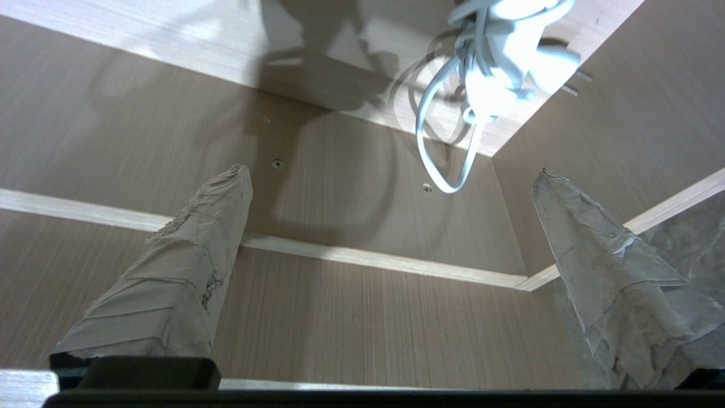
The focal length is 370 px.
- true distance the drawer at (369,254) to the hair dryer at (499,62) (inches): 5.4
- true distance the surface at (161,179) to the surface at (489,29) (inches): 7.9
- true distance the surface at (483,83) to the surface at (49,167) (inches): 9.4
- true distance the surface at (22,161) to the surface at (337,194) (inches): 6.4
- the hair dryer at (499,62) camera range (inches): 8.4
